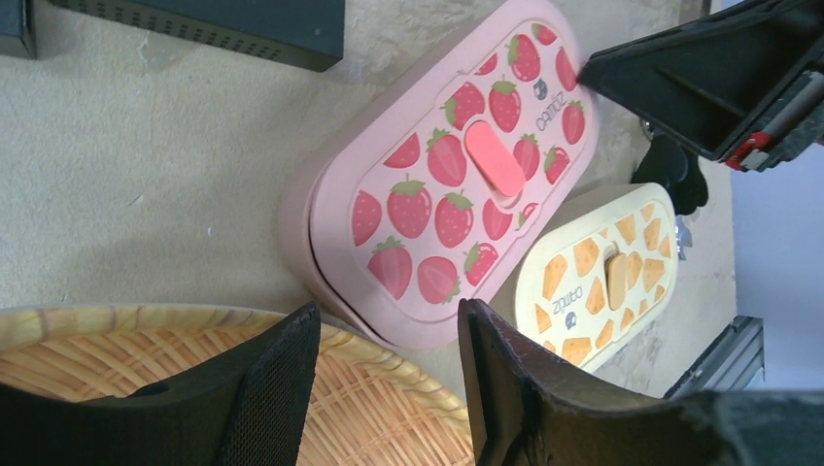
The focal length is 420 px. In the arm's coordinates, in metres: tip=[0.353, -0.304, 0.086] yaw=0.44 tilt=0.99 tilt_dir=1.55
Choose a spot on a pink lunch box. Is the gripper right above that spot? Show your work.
Pink lunch box: pixel (425, 198)
Going straight down, the gripper lands at: (366, 297)
Gap right in the image ≈ 0.027 m
Gap up in the image ≈ 0.040 m
Image right, in the arm's axes = (cos(yaw), sin(yaw)) = (cos(0.44), sin(0.44)) = (0.905, 0.426)
Image up, in the arm's axes = (-sin(yaw), cos(yaw)) = (-0.426, 0.905)
Move = gap right * image right + gap up * image up = 0.027 * (0.905, 0.426) + 0.040 * (-0.426, 0.905) = (0.007, 0.048) m
Target = tip + move = (0.353, -0.304) + (0.007, 0.048) = (0.360, -0.256) m
Length of the move = sqrt(0.007^2 + 0.048^2) = 0.049 m
Lined up (within 0.02 m)? 0.049 >= 0.02, so no
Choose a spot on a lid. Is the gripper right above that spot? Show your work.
Lid: pixel (596, 276)
Going straight down, the gripper lands at: (366, 297)
Gap right in the image ≈ 0.164 m
Gap up in the image ≈ 0.000 m
Image right, in the arm's axes = (cos(yaw), sin(yaw)) = (cos(0.44), sin(0.44)) = (0.905, 0.426)
Image up, in the arm's axes = (-sin(yaw), cos(yaw)) = (-0.426, 0.905)
Move = gap right * image right + gap up * image up = 0.164 * (0.905, 0.426) + 0.000 * (-0.426, 0.905) = (0.148, 0.070) m
Target = tip + move = (0.353, -0.304) + (0.148, 0.070) = (0.501, -0.234) m
Length of the move = sqrt(0.148^2 + 0.070^2) = 0.164 m
Lined up (within 0.02 m)? 0.164 >= 0.02, so no
